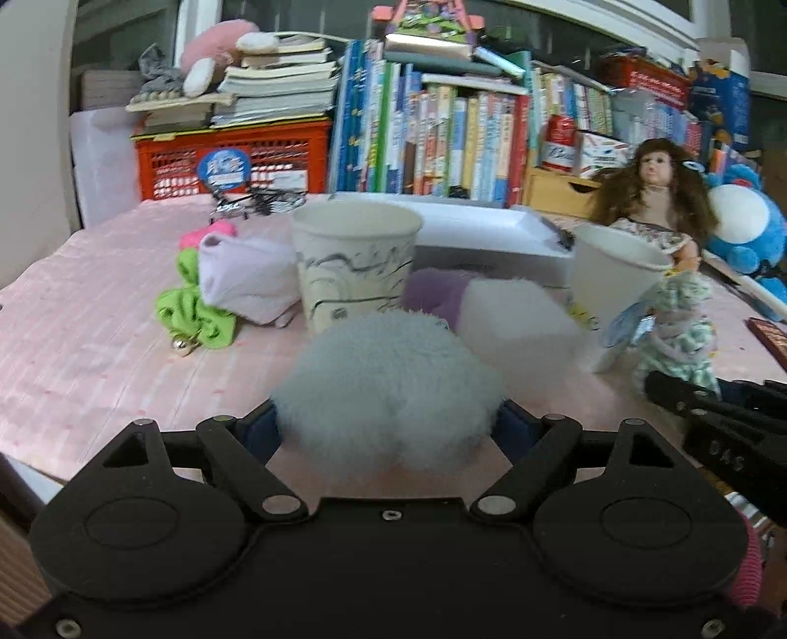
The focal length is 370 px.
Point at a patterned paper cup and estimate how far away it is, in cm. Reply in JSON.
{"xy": [354, 266], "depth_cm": 18.5}
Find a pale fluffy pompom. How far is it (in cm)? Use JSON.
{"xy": [389, 389], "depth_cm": 12.3}
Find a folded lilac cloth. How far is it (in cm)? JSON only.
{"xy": [246, 280], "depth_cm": 20.5}
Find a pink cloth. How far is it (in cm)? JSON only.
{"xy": [89, 344], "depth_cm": 21.2}
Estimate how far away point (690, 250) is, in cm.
45.4
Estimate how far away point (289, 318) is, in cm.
26.3
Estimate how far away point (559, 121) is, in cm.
58.5
